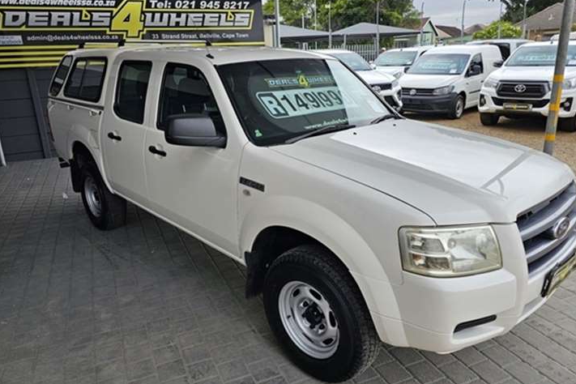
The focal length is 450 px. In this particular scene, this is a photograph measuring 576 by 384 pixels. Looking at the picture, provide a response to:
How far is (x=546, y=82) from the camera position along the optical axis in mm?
9152

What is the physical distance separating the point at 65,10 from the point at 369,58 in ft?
75.0

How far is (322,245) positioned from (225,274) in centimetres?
172

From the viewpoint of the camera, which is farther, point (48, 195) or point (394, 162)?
point (48, 195)

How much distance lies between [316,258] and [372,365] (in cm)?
89

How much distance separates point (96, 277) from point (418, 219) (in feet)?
10.2

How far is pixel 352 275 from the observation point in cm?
223

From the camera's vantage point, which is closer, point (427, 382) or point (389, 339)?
point (389, 339)

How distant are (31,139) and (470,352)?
8.79 meters

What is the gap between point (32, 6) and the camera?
324 inches

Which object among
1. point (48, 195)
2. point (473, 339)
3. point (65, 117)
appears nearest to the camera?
point (473, 339)

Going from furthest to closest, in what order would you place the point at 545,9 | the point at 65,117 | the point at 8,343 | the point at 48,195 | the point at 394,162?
1. the point at 545,9
2. the point at 48,195
3. the point at 65,117
4. the point at 8,343
5. the point at 394,162

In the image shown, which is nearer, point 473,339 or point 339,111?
point 473,339

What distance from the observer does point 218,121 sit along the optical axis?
3.05 meters

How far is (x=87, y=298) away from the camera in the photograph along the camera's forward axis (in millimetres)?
3676

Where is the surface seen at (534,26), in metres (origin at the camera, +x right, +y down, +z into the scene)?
(21.34, -14.35, 38.85)

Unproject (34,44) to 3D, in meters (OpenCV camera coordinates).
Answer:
(-4.68, -2.73, 8.44)

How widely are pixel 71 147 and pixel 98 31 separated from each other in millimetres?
4950

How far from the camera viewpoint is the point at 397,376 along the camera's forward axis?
268cm

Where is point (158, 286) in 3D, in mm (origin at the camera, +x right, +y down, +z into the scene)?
(-1094, 797, 3818)

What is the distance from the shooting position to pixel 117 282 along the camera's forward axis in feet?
12.9

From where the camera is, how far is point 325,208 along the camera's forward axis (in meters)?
2.34

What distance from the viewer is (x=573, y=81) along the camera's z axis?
9104 mm
